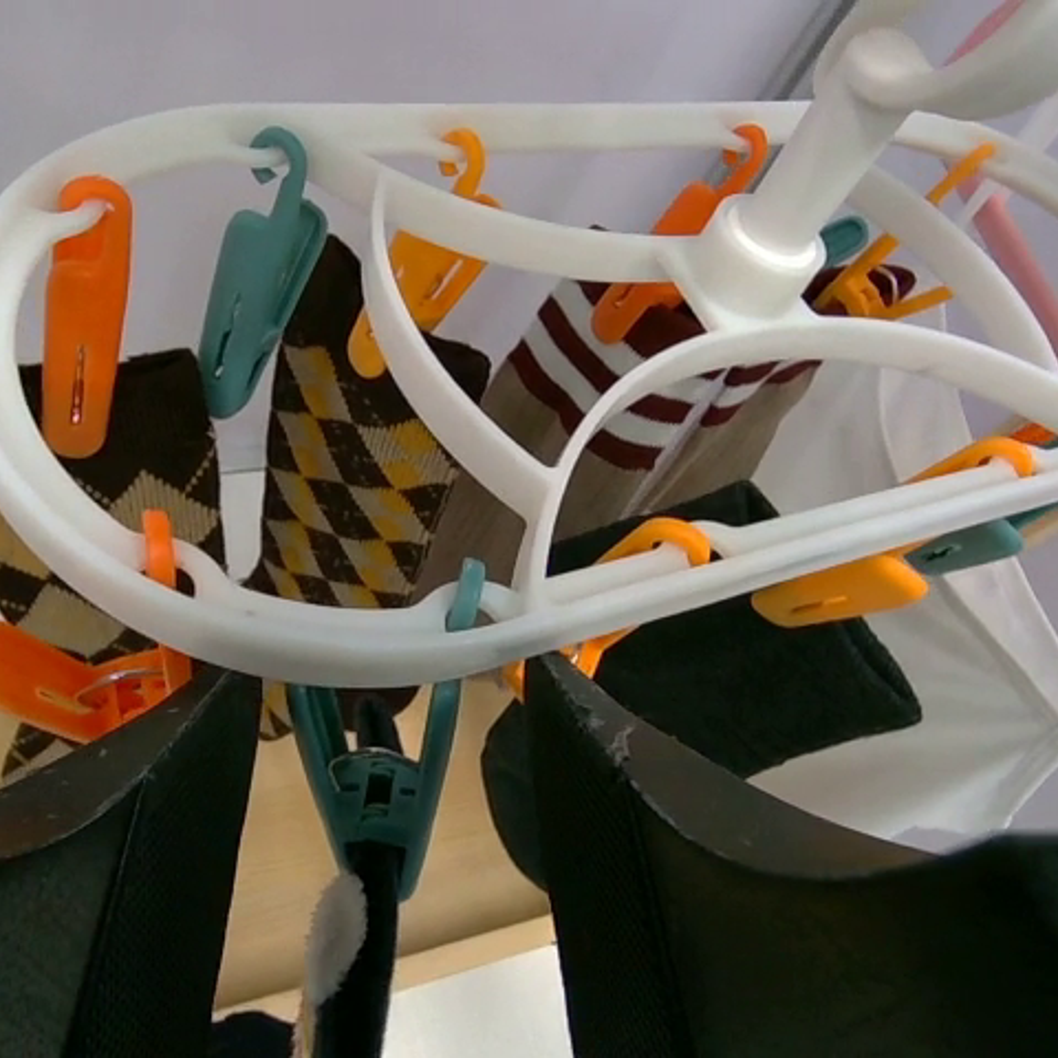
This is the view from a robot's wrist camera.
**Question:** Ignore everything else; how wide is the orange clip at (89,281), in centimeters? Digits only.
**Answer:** 1.4

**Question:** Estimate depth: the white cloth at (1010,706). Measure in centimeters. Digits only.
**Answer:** 31.9

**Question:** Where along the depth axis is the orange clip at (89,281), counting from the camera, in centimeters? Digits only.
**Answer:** 15.9

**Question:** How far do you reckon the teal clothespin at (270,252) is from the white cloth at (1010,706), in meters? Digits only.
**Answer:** 0.313

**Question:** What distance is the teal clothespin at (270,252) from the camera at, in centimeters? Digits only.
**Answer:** 19.1

